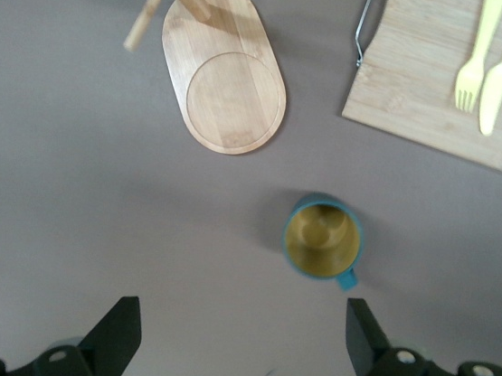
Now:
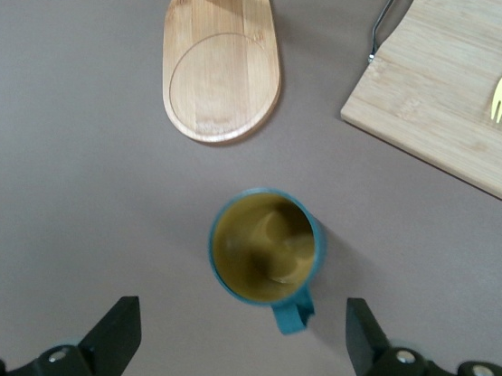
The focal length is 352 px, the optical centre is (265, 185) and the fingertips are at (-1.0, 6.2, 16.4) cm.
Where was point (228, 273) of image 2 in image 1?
[297, 260]
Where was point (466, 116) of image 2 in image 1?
[437, 104]
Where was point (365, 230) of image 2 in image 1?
[375, 198]
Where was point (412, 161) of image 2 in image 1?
[401, 142]
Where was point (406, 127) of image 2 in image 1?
[395, 119]
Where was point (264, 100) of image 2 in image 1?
[276, 111]
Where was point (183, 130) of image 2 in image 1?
[211, 147]
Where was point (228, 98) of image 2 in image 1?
[244, 113]
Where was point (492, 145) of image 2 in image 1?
[457, 123]
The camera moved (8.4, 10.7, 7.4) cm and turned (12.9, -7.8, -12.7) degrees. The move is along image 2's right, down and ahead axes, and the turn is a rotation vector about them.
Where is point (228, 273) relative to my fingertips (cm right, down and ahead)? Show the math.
Same point in image 1: (297, 260)
Lens distortion: small
Without the rotation = (297, 260) rotated by (-12.9, 7.8, 12.7) degrees = (322, 362)
Shift in x = 322 - 228 = 94 px
Pixels from centre = 322 - 265 = 57 px
Depth = (focal length * move right - pixels from centre * move ahead) / shift = (352 * 8.4 - 57 * 7.4) / 94 = (2956.8 - 421.8) / 94 = 2535 / 94 = 27.0 cm
Right of the camera = (x - centre x) * depth / focal length = (228 - 265) * 27.0 / 352 = -2.8 cm
Down from the camera = (y - centre y) * depth / focal length = (273 - 185) * 27.0 / 352 = 6.8 cm
From the fingertips = (right, down, depth) - fingertips = (-2.8, 6.8, 27.0) - (-1.0, 6.2, 16.4) = (-1.8, 0.6, 10.6) cm
Between the fingers? no
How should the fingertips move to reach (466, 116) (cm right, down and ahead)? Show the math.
Same point in image 1: (437, 104)
Lens distortion: small
Without the rotation = (437, 104) rotated by (-12.9, 7.8, 12.7) degrees = (504, 229)
Shift in y = 229 - 116 = 113 px
Pixels from centre = 229 - 185 = 44 px
Depth = (focal length * move down - pixels from centre * move ahead) / shift = (352 * 10.7 - 44 * 7.4) / 113 = (3766.4 - 325.6) / 113 = 3440.8 / 113 = 30.4 cm
Right of the camera ≈ 17.6 cm
Down from the camera ≈ -6.1 cm
From the fingertips = (right, down, depth) - fingertips = (17.6, -6.1, 30.4) - (-1.0, 6.2, 16.4) = (18.6, -12.3, 14.0) cm
Between the fingers? no
